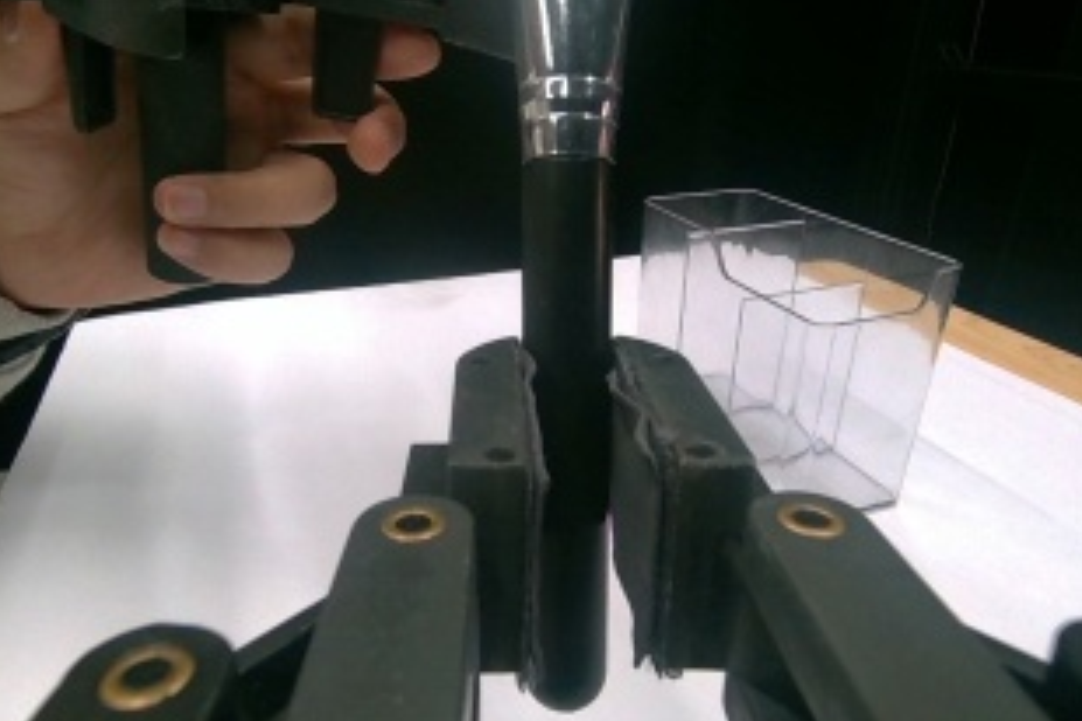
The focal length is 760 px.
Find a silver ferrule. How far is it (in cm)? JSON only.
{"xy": [569, 99], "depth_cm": 8.2}
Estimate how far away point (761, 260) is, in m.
0.34
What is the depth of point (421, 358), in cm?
43.5
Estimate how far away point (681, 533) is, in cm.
7.4
